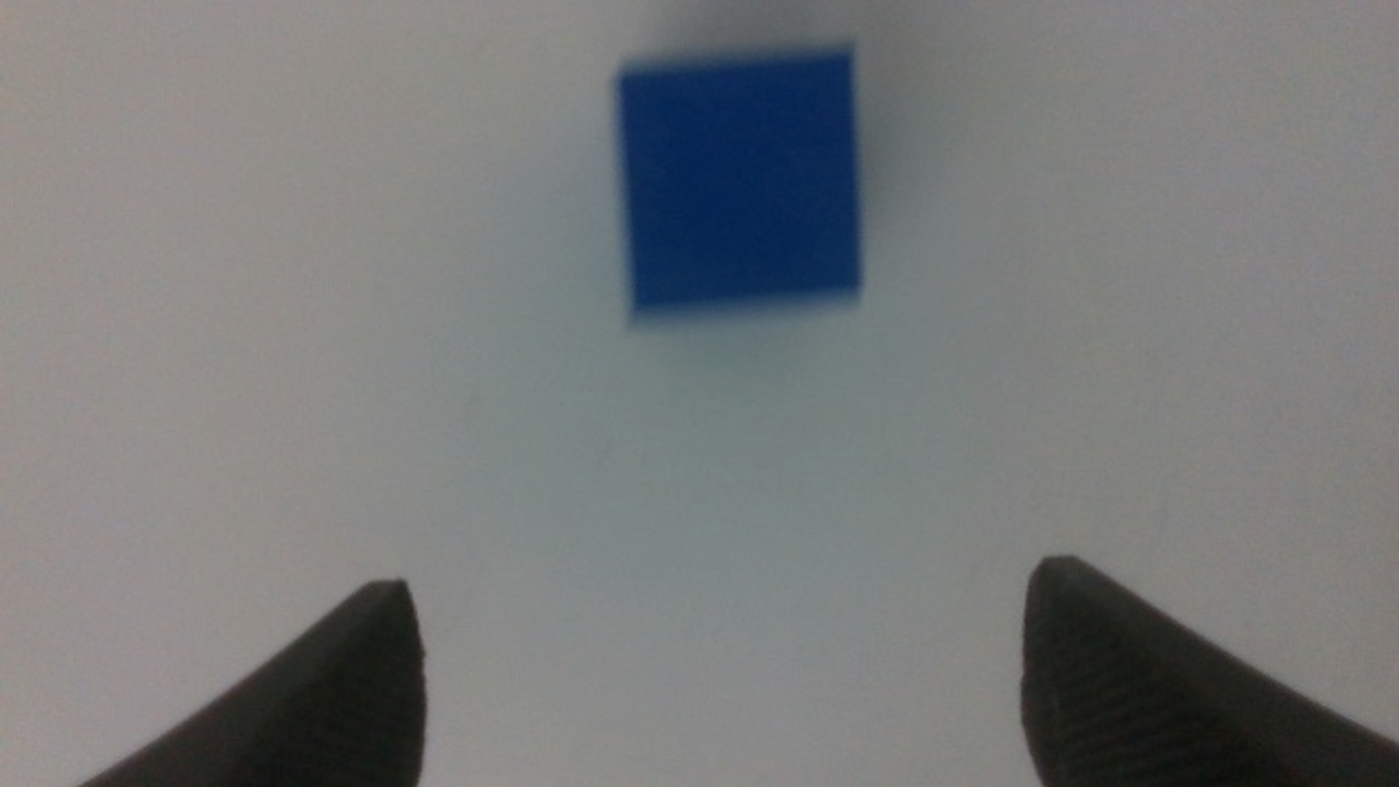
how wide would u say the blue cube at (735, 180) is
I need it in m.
Best guess: 0.047 meters.

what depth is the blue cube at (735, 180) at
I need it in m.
The camera is 0.198 meters from the blue cube at (735, 180).

